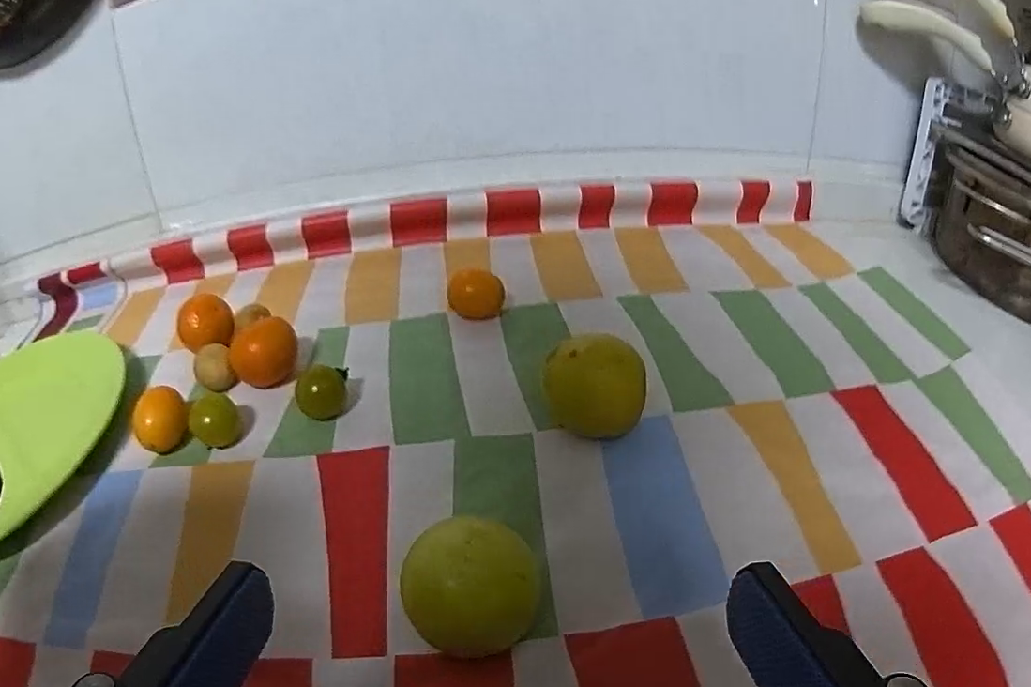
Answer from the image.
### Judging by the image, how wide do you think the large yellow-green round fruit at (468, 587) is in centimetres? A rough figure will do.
5

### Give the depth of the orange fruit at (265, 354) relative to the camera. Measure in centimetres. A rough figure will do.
31

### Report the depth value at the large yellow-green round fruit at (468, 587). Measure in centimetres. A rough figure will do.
18

